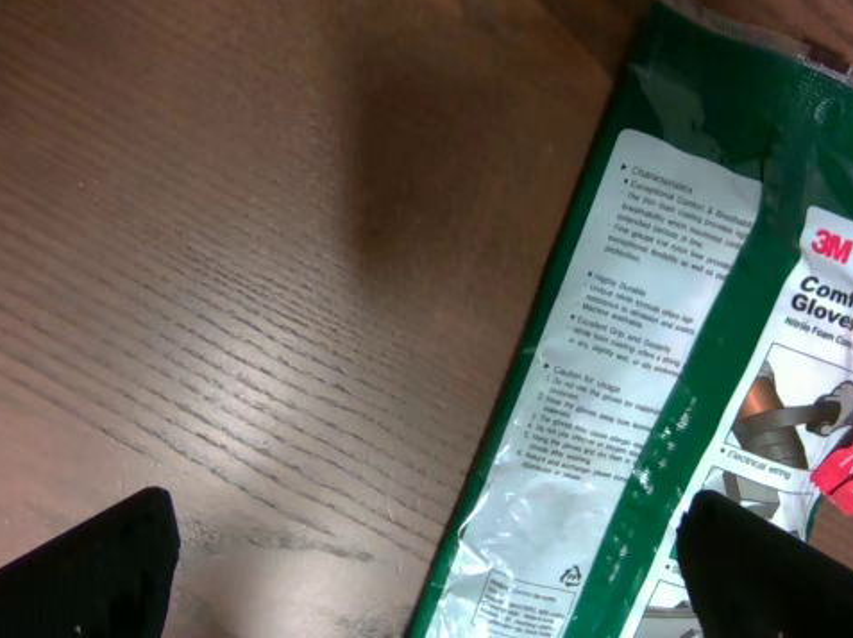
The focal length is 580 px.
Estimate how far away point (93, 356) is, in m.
0.198
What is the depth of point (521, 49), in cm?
18.4
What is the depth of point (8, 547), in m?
0.211
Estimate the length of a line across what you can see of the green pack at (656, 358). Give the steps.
True span ≈ 12.4 cm
Endpoints: (531, 311), (851, 432)
Apparent span = √((851 - 531)² + (432 - 311)²) = 342 px
